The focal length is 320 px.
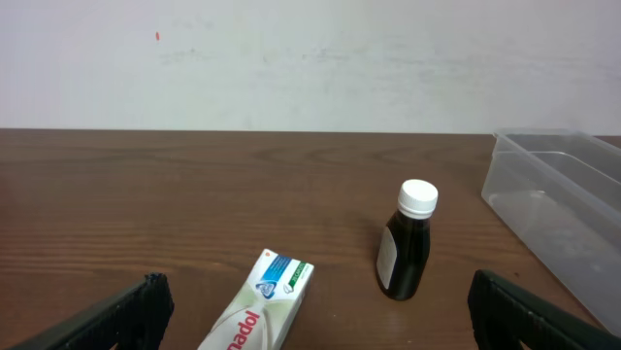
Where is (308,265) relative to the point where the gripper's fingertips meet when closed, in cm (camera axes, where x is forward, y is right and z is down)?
(18.8, -0.4, 4.7)

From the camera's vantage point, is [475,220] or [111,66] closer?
[475,220]

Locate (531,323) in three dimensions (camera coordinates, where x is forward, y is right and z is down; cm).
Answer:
(6.9, 4.8, 3.2)

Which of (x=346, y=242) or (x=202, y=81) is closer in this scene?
(x=346, y=242)

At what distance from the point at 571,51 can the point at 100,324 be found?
2.528ft

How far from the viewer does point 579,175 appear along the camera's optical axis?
1.335ft

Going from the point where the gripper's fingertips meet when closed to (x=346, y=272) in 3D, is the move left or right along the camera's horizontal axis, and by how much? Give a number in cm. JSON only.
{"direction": "right", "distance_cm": 3.5}

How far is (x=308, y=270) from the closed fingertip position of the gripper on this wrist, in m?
0.191

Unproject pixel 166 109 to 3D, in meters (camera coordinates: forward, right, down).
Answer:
(0.588, -0.275, -0.124)

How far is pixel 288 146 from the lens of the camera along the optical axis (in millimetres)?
569

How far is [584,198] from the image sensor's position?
0.917 feet

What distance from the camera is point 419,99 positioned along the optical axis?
0.604 m

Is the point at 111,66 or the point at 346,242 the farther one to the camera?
the point at 111,66

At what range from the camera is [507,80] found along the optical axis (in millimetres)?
594

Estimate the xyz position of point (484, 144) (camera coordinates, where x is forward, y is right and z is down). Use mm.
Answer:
(611, 334, -61)

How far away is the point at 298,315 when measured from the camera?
27.9 centimetres

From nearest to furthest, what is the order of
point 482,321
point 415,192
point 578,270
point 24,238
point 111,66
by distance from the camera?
1. point 482,321
2. point 415,192
3. point 578,270
4. point 24,238
5. point 111,66

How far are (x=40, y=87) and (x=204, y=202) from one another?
41.8 cm

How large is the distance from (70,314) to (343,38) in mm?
517

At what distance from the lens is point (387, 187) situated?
466 millimetres

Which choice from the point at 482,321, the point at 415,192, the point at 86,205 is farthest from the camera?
the point at 86,205

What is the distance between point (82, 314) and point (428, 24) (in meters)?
0.603

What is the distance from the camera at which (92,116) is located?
1.928 feet

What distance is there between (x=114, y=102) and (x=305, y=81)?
0.353 m

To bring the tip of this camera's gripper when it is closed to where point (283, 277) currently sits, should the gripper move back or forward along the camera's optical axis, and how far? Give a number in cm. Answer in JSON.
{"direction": "forward", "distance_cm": 17.7}

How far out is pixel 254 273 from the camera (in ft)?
0.898

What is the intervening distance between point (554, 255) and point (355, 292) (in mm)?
214
